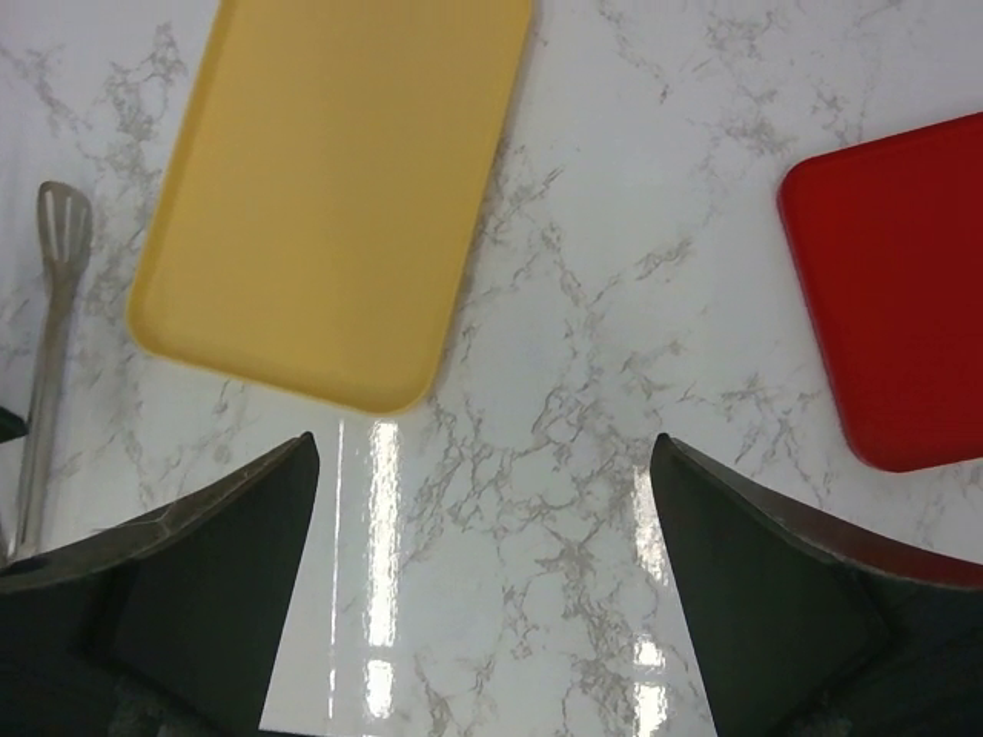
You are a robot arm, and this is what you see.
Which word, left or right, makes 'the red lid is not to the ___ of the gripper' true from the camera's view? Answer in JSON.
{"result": "left"}
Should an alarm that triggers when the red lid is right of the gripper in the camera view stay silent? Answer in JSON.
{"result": "no"}
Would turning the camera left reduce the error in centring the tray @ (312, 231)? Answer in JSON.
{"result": "yes"}
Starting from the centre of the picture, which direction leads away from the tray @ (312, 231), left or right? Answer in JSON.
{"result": "right"}
